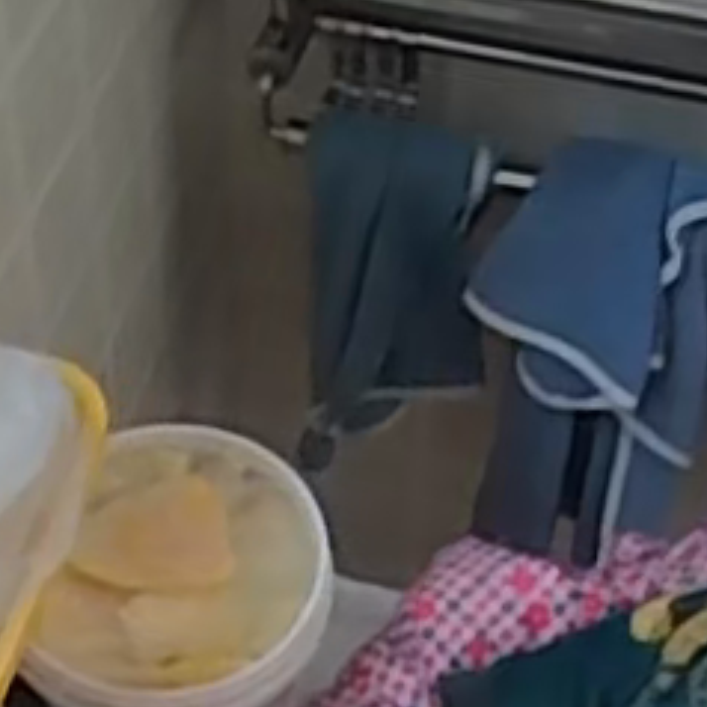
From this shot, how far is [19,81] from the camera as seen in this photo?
0.683 m

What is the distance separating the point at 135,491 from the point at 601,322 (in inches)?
10.56

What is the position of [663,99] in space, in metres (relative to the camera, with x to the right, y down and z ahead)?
(0.156, -0.128, 0.852)

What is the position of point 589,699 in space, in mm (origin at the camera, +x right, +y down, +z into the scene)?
(90, 131, 649)

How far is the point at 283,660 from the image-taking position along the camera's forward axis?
25.00 inches

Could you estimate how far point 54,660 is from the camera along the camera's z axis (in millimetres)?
621

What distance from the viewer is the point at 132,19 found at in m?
0.803

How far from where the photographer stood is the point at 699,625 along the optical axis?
659 mm

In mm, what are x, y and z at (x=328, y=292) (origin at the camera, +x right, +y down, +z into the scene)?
(-14, -33, 911)

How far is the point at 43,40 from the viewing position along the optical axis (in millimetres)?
698

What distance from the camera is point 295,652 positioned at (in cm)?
64.1

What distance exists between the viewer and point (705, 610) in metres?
0.662

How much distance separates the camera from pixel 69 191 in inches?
30.59
